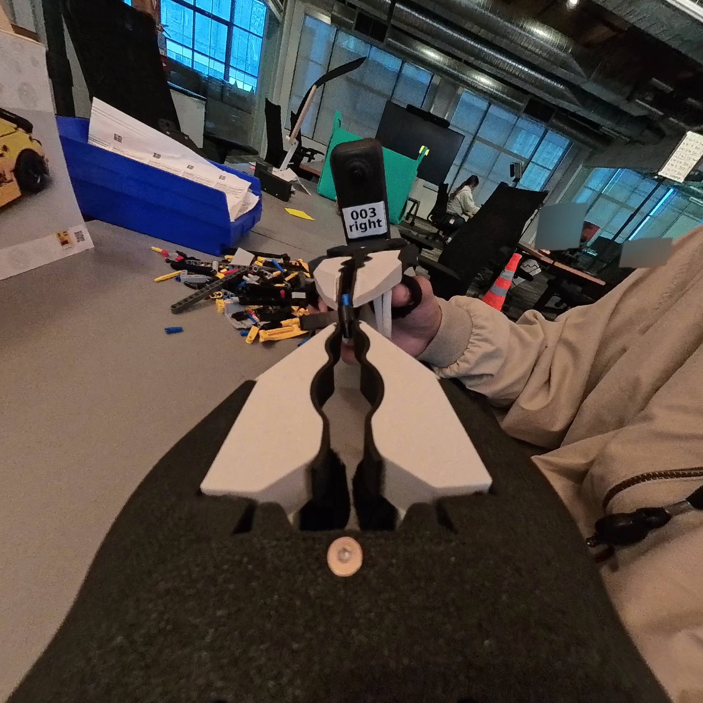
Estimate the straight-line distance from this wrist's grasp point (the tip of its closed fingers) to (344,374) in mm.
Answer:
199

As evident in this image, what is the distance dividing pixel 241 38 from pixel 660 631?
752.4 cm

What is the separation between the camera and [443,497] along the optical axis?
63 millimetres

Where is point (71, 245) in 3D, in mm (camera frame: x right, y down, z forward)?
(-333, -125, 350)

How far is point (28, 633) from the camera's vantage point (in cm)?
12.8

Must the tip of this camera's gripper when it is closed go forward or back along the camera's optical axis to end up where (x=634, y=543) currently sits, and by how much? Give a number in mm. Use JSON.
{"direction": "forward", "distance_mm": 72}

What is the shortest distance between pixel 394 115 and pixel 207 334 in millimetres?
5937

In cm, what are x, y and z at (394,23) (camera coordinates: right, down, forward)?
(65.5, -495.4, 445.2)

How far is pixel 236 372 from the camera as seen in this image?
0.290 metres

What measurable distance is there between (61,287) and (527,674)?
1.417ft

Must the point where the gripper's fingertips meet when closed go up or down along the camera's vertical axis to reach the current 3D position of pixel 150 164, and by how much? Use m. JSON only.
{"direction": "up", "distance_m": 0.317}

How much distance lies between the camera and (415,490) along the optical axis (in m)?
0.066

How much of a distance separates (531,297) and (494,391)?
4315 millimetres

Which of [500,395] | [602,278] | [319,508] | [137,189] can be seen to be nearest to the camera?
[319,508]

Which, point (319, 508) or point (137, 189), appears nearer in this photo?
point (319, 508)

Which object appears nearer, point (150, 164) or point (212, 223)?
point (212, 223)

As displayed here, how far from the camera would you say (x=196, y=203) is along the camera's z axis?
429 millimetres

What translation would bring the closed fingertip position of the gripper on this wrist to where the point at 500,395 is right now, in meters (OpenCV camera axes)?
(0.191, 0.071, 0.224)

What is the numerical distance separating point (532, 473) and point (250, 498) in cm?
6.3

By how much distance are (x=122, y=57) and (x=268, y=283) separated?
1298 millimetres

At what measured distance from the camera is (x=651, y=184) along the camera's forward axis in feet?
16.344

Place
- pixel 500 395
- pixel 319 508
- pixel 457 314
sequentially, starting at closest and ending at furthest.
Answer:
pixel 319 508 → pixel 457 314 → pixel 500 395

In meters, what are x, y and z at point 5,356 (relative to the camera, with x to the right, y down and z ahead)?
(-0.264, 0.003, 0.225)

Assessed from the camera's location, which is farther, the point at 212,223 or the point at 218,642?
the point at 212,223

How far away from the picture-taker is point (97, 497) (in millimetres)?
174

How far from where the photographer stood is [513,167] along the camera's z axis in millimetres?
4958

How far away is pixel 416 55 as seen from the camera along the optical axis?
4.859 metres
